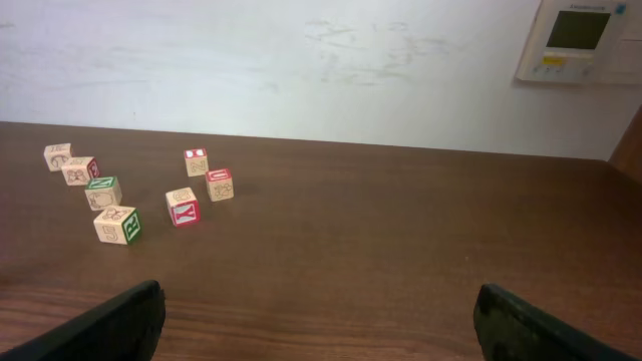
Q: If the gripper were to line up with the pale block at pixel (116, 222), would it shift left or right? Tell me briefly.
A: I'm going with left.
Q: Find the distance between the pale block at pixel (116, 222) and the camera. Tell me briefly.
A: Roughly 33.5 centimetres.
